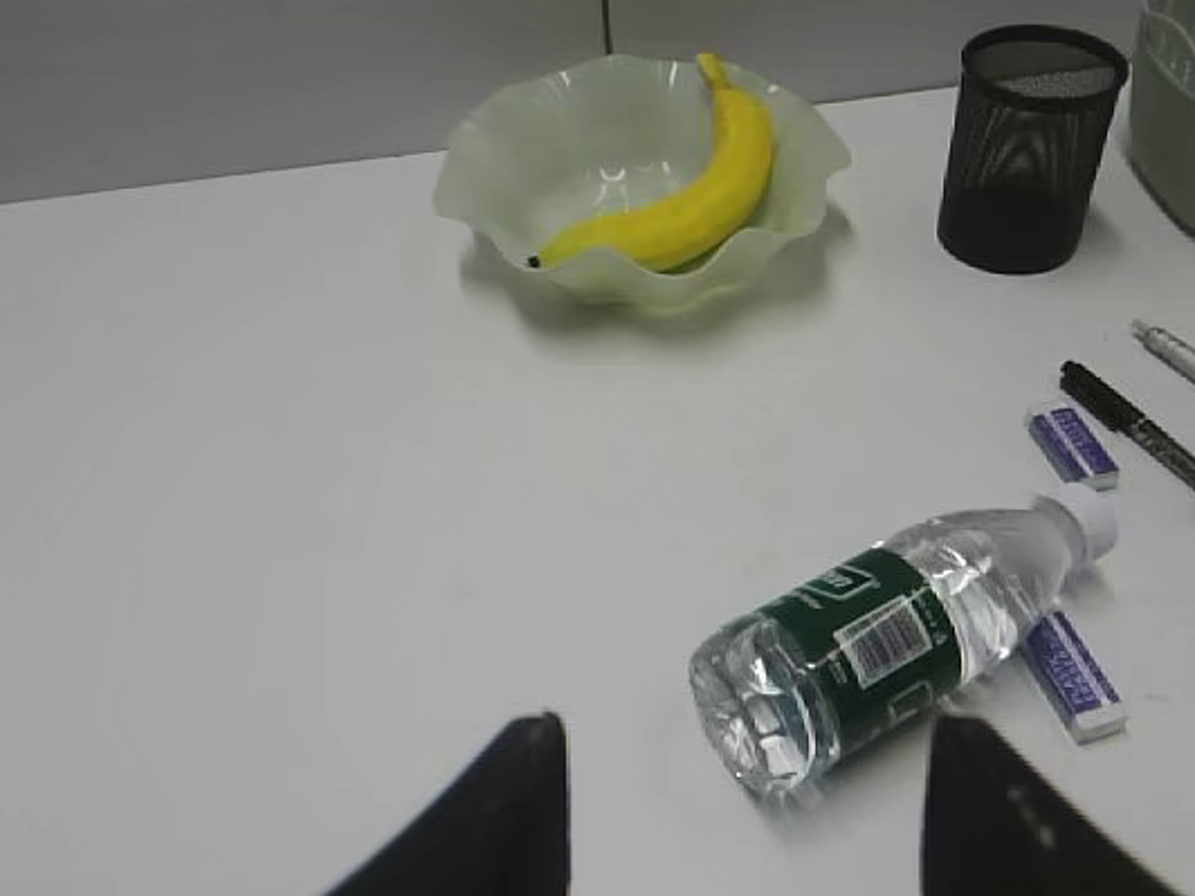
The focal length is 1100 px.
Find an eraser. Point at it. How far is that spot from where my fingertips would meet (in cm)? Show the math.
Where the fingertips would meet: pixel (739, 790), depth: about 12.0 cm
Eraser: pixel (1061, 432), depth: about 49.5 cm
Ahead = object depth - fingertip depth = 49.5 - 12.0 = 37.5 cm
Right of the fingertips: about 15.1 cm
Down from the fingertips: about -6.2 cm
Straight-line distance = sqrt(ahead^2 + right^2 + down^2) = sqrt(37.5^2 + 15.1^2 + (-6.2)^2) = 40.9 cm
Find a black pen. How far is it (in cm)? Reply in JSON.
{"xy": [1081, 382], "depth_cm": 52.4}
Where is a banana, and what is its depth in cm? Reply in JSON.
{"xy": [666, 234], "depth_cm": 57.2}
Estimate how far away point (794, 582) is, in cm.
45.2
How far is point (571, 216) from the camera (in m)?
0.64
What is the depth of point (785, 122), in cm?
62.3
